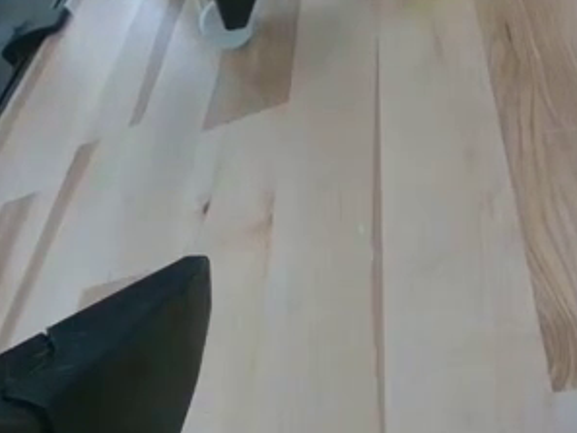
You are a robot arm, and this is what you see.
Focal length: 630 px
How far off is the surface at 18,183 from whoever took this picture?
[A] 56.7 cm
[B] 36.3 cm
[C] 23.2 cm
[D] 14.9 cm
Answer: [B] 36.3 cm
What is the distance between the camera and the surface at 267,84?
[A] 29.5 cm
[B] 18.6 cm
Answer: [A] 29.5 cm
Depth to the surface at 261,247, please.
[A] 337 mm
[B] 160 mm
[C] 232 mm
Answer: [C] 232 mm
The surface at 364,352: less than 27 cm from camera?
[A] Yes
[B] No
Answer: [A] Yes
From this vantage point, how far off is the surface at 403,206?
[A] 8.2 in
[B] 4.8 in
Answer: [A] 8.2 in
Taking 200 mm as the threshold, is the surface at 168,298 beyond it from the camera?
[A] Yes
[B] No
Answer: [B] No
